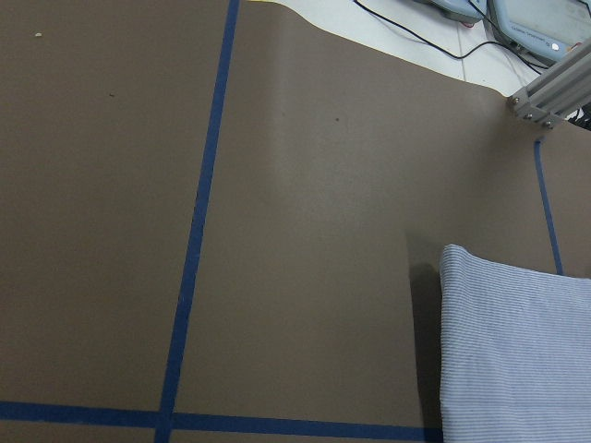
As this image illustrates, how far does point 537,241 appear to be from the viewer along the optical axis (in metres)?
0.481

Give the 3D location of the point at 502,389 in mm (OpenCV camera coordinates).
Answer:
(182, 146, 376)

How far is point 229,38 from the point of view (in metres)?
0.422

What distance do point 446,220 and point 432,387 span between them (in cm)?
16.7

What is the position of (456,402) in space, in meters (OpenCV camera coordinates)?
(0.131, 0.146, 0.351)

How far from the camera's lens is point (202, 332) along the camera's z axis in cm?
31.1

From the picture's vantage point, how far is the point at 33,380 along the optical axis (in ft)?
0.864

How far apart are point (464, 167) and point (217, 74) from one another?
28.5cm

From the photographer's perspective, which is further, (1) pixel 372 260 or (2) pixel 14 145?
(1) pixel 372 260

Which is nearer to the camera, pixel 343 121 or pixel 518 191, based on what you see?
pixel 343 121

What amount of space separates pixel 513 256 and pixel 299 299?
257 millimetres

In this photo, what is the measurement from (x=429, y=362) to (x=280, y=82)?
297 millimetres

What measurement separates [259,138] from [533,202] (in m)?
0.336

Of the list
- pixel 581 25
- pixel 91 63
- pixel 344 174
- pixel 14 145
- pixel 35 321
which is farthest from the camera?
pixel 581 25

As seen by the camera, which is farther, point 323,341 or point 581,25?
point 581,25

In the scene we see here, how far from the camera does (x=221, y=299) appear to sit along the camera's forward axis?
0.325 metres

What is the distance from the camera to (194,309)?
315mm

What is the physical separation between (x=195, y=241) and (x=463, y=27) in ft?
2.264

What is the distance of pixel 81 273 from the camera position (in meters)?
0.296

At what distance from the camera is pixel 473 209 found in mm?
462

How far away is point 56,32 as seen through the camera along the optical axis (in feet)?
1.168

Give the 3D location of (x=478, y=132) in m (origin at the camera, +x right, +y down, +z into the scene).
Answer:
(0.218, -0.109, 0.512)

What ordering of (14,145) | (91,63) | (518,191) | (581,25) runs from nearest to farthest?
(14,145), (91,63), (518,191), (581,25)
